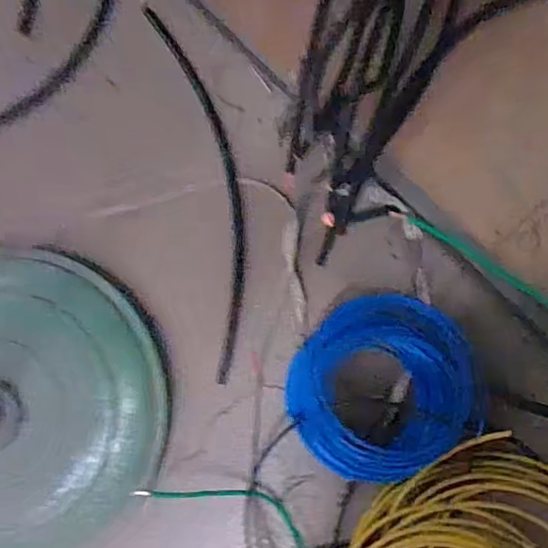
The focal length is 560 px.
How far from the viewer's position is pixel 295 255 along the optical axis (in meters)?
0.693

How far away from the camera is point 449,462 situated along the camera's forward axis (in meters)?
0.658

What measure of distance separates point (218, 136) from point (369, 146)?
21.7 cm

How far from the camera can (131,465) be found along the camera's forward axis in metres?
0.685

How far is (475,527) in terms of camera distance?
65.1cm

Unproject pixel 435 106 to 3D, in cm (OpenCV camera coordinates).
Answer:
(17.6, -18.3, 60.5)

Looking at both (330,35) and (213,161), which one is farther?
(213,161)

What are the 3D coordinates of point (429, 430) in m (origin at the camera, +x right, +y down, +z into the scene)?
(0.185, 0.186, 0.661)

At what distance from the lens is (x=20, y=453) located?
2.368 ft

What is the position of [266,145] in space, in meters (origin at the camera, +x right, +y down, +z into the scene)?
(-0.009, -0.164, 0.710)

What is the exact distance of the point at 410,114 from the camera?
60.7 centimetres

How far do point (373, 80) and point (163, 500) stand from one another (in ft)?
1.792

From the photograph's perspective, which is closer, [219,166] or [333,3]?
[333,3]

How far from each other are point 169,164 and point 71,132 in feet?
0.457

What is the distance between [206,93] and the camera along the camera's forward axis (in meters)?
0.733

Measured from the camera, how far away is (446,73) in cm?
60.2

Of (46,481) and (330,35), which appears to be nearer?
(330,35)

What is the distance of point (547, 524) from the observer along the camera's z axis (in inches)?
25.05

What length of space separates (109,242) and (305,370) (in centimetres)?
29.4

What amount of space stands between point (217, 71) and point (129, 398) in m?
0.433

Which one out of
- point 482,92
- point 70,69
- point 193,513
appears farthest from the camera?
point 70,69

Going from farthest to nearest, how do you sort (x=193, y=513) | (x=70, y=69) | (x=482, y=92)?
(x=70, y=69), (x=193, y=513), (x=482, y=92)

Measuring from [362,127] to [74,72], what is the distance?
40.7 centimetres
